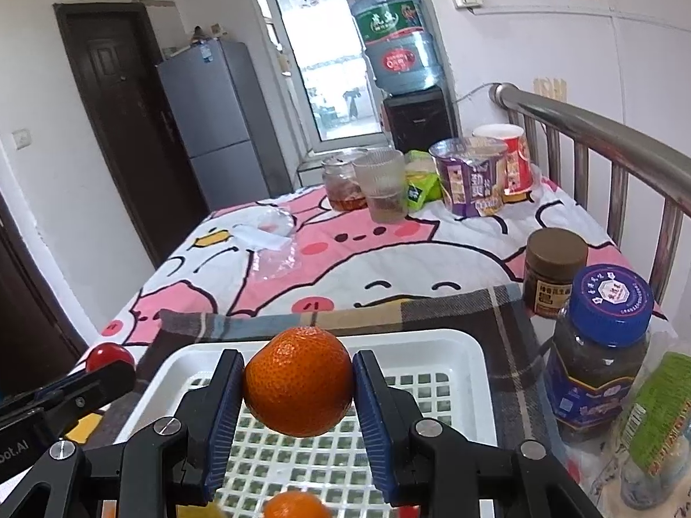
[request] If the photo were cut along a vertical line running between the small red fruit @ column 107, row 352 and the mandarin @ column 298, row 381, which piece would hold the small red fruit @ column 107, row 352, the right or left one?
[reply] left
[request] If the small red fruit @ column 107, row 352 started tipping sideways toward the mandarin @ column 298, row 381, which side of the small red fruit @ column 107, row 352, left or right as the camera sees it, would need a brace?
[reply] right
